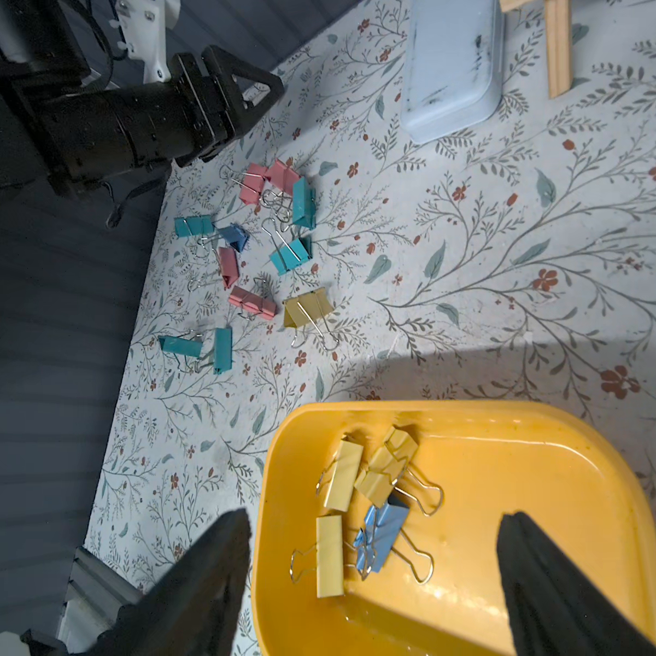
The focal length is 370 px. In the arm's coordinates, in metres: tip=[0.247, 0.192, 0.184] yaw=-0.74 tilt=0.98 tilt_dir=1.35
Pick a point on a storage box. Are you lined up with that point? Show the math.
Storage box: pixel (522, 466)
Going straight down, the gripper lands at: (546, 493)
Gap right in the picture ~ -0.012 m
Gap up in the picture ~ 0.015 m
Picture right, in the arm's axes = (cos(yaw), sin(yaw)) = (cos(-0.74), sin(-0.74)) = (0.738, -0.674)
Picture up, in the arm's axes = (-sin(yaw), cos(yaw)) = (0.674, 0.738)
Move = gap right * picture right + gap up * picture up = -0.012 * (0.738, -0.674) + 0.015 * (0.674, 0.738) = (0.001, 0.019) m
New position = tip + move = (0.247, 0.192) + (0.001, 0.019) = (0.248, 0.211) m
Length of the move = sqrt(0.001**2 + 0.019**2) = 0.019 m
Lined up (within 0.02 m)? 0.019 < 0.02, so yes
